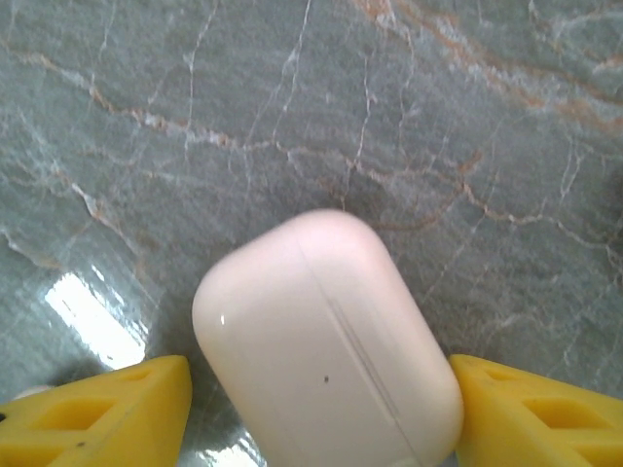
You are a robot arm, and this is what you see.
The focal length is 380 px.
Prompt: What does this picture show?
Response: A small white case with rounded corners sits between two yellow gripper fingers, above a dark grey-green, marble-like surface with rust-coloured and pale veins.

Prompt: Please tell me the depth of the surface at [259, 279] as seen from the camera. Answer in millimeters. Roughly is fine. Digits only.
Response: 73

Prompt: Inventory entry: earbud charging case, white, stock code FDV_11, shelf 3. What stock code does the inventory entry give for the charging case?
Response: FDV_11

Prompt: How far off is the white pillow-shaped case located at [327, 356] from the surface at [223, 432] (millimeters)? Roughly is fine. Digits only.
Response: 44

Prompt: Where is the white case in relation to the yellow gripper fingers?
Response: The white case is between the two yellow fingers.

